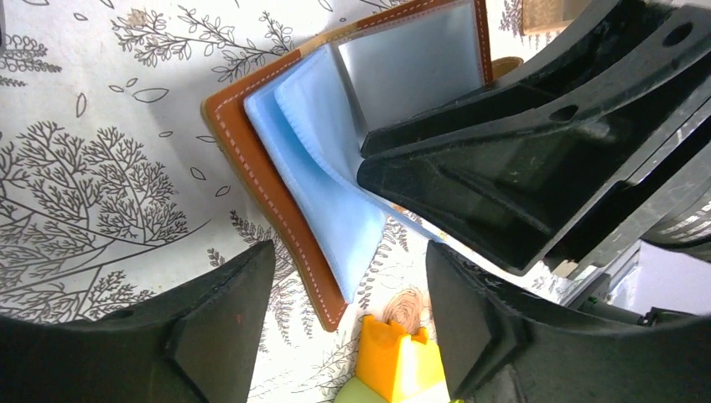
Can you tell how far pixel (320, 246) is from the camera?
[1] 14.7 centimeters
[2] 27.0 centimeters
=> [1] 14.7 centimeters
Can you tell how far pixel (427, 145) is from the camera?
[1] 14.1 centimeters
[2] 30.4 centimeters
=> [1] 14.1 centimeters
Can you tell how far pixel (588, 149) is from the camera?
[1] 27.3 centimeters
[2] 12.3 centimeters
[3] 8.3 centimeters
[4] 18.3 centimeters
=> [2] 12.3 centimeters
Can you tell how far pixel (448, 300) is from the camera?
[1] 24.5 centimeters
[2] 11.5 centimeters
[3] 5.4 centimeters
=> [2] 11.5 centimeters
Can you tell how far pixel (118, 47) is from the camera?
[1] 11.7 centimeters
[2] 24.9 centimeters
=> [1] 11.7 centimeters
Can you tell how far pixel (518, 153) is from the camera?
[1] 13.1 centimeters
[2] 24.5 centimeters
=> [1] 13.1 centimeters
